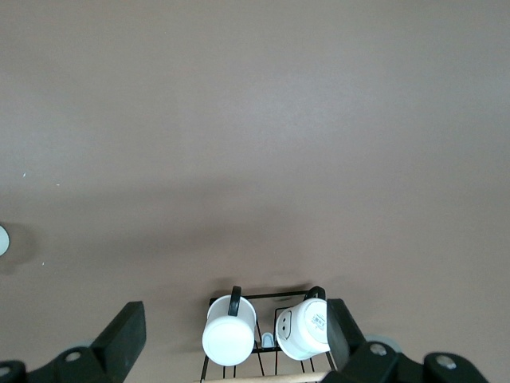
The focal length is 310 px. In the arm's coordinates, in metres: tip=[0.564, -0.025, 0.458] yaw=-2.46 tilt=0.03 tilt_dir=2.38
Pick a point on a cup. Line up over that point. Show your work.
Cup: at (229, 331)
Going straight down, the gripper lands at: (248, 189)
Error right in the image: about -0.032 m
Error up in the image: about -0.212 m
Image right, in the arm's axes = (cos(yaw), sin(yaw)) = (cos(-2.46), sin(-2.46)) = (-0.777, -0.630)
Image up, in the arm's axes = (-sin(yaw), cos(yaw)) = (0.630, -0.777)
Move = error right * image right + error up * image up = -0.032 * (-0.777, -0.630) + (-0.212) * (0.630, -0.777) = (-0.109, 0.185) m
Target = tip + move = (0.564, -0.025) + (-0.109, 0.185) = (0.455, 0.160) m
Distance to move = sqrt((-0.109)^2 + 0.185^2) = 0.215 m
Already lined up (within 0.02 m)? 0.215 >= 0.02, so no
